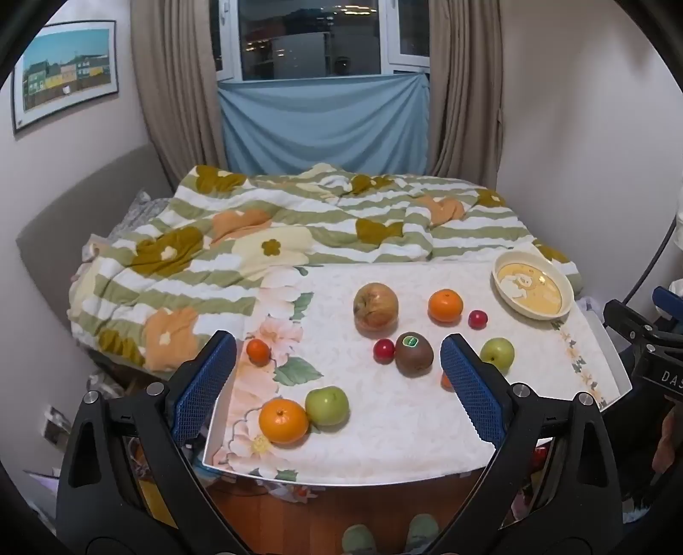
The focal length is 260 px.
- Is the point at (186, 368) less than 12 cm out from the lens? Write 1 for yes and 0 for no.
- 1
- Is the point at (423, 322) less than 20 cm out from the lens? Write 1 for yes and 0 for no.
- 0
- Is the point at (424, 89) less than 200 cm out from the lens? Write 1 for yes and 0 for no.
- 1
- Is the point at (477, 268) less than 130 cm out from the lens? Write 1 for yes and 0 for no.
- 1
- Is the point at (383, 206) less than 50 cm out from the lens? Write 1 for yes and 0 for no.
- 0
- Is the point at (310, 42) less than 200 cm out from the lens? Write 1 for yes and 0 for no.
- 1
